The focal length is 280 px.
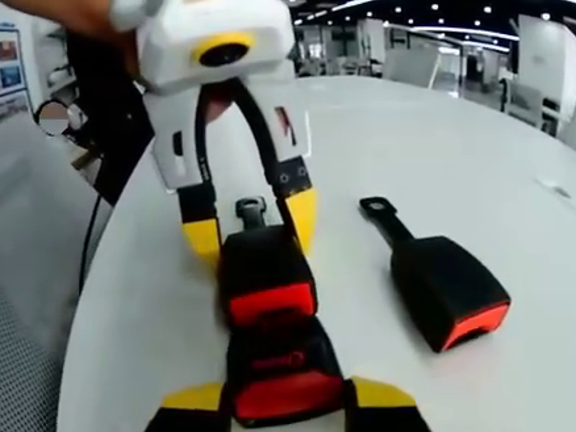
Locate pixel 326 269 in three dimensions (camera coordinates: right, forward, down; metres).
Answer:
(0.026, 0.183, 0.036)

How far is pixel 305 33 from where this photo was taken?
5.431 meters

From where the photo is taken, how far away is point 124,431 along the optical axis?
0.298 feet

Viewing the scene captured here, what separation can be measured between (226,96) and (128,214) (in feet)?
0.653

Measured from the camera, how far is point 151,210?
28.4 cm

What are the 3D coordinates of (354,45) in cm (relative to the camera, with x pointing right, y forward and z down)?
(150.1, 533.1, -395.0)

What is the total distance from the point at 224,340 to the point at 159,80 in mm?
137

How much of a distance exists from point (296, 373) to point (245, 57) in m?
0.130

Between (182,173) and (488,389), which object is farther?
(182,173)

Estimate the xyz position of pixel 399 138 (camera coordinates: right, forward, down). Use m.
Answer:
(0.178, 0.415, -0.131)

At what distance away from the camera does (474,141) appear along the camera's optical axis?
1.397 ft

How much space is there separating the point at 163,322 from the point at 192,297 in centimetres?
2.6

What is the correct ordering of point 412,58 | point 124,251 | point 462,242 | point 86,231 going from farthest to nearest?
point 412,58 → point 86,231 → point 124,251 → point 462,242

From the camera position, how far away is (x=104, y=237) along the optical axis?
25.2 centimetres

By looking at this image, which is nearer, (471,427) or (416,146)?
(471,427)

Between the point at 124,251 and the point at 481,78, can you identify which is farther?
the point at 481,78

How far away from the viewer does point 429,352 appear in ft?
0.397

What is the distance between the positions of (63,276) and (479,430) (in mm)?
335

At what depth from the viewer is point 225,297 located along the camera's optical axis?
5.24 inches

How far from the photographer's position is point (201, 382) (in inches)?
4.67

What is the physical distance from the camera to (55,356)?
0.141 m

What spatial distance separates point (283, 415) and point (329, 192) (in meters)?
0.214

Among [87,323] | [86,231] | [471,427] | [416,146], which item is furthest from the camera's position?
[416,146]
